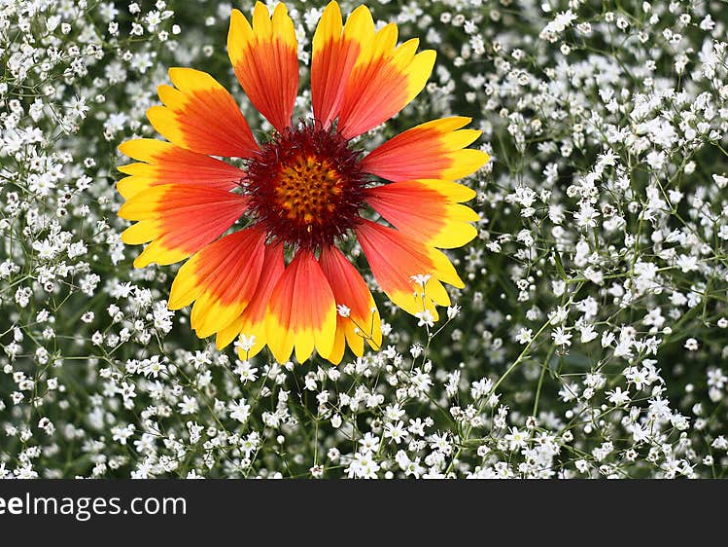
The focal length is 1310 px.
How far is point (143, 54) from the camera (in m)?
0.316
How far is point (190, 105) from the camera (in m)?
0.282
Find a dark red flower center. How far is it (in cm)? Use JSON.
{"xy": [305, 186], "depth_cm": 28.6}
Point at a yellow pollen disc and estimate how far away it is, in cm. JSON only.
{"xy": [307, 190], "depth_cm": 28.6}
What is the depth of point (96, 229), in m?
0.299
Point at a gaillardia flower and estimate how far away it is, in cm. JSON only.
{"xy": [301, 191], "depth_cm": 28.7}
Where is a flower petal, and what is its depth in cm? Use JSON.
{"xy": [266, 61], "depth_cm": 28.7}
